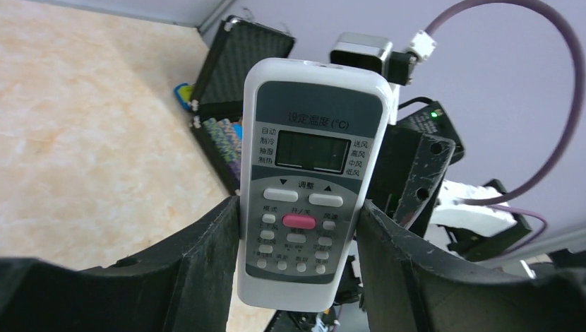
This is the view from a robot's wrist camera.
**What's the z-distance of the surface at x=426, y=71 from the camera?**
0.754 m

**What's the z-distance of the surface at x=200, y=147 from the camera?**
0.668 m

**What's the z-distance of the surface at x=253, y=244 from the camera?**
0.144 m

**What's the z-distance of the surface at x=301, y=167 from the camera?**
0.122 m

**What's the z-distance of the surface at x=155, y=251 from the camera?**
0.083 m

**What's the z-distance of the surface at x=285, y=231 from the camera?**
0.139 m

